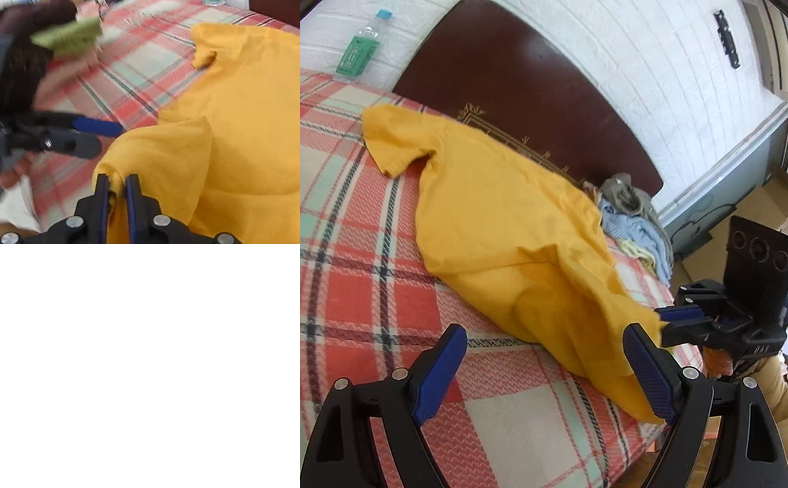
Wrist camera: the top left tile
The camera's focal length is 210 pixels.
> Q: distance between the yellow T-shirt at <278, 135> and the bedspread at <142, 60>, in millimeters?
275 mm or so.
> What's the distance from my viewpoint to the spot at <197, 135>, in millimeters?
171 mm, roughly.
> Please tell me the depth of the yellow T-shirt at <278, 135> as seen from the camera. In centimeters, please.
Roughly 20.7 cm.
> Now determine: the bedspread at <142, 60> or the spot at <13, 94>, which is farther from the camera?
The farther one is the bedspread at <142, 60>.
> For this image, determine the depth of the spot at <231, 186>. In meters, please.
It's 0.188 m away.
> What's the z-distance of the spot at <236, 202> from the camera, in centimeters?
The depth is 17.4 cm.
